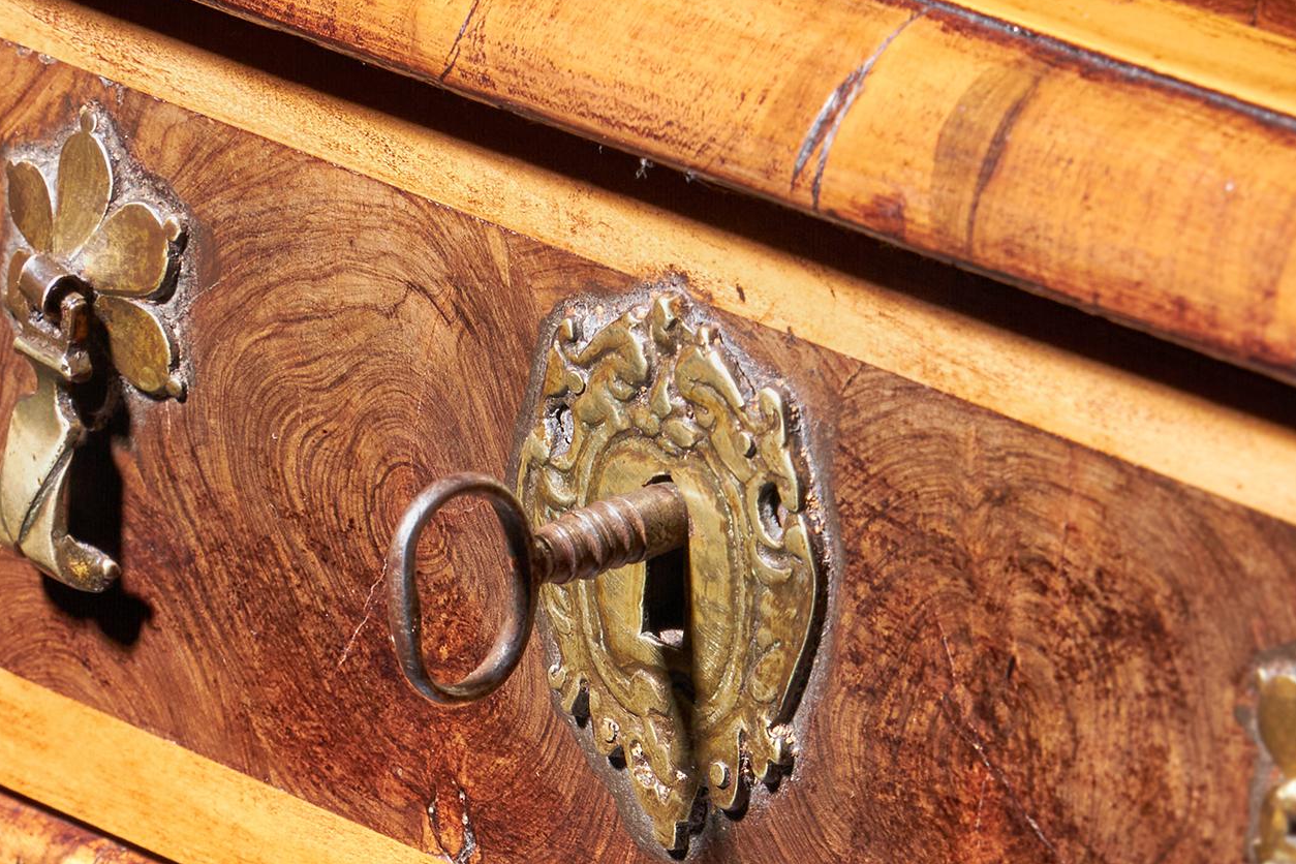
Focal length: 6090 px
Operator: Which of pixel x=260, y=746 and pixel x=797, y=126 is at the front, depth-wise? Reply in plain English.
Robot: Looks like pixel x=797, y=126.
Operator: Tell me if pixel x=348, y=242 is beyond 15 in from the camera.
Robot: Yes.
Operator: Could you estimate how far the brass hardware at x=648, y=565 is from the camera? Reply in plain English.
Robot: Depth: 30.0 in.
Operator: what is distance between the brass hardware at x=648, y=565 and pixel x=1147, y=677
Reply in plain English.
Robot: Approximately 2.9 in.
